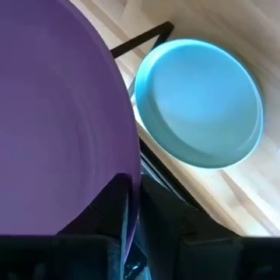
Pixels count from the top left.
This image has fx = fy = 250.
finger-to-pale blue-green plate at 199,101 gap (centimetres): 26.8
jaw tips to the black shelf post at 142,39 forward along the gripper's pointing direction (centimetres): 20.4
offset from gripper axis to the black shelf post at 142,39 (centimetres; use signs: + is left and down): [-2.3, -6.7]
